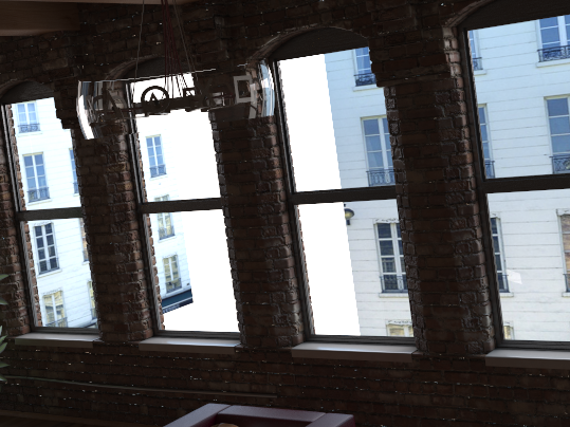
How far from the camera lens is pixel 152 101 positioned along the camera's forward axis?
3578 mm

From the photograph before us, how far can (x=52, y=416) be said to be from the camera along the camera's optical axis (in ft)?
27.0

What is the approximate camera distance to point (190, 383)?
7212 millimetres

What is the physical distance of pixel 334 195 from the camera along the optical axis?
20.8ft

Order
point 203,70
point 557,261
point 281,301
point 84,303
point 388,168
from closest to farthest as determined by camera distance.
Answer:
point 203,70
point 557,261
point 388,168
point 281,301
point 84,303

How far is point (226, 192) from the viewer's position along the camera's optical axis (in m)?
6.70

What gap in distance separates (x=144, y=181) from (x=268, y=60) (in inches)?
62.2

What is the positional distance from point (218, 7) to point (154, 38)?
2.36 feet

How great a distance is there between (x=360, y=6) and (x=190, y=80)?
244 cm

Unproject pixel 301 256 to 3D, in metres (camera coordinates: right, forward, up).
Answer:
(0.12, 6.61, -0.30)

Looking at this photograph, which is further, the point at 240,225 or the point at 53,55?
the point at 53,55

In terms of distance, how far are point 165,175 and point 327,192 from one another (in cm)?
151

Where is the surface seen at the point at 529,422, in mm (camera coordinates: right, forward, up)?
(1456, 5591, -1244)

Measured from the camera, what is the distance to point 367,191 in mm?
6185

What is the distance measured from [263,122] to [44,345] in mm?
3002

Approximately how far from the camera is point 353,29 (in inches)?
229

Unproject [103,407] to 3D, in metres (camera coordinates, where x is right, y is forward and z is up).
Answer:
(-1.44, 7.84, -1.54)

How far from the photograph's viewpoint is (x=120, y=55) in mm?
7037

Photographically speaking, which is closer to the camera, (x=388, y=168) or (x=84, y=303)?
(x=388, y=168)

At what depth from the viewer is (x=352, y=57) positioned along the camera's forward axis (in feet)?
20.1

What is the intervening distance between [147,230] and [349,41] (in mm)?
2391

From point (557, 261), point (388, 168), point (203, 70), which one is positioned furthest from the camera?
point (388, 168)

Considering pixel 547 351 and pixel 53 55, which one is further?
pixel 53 55
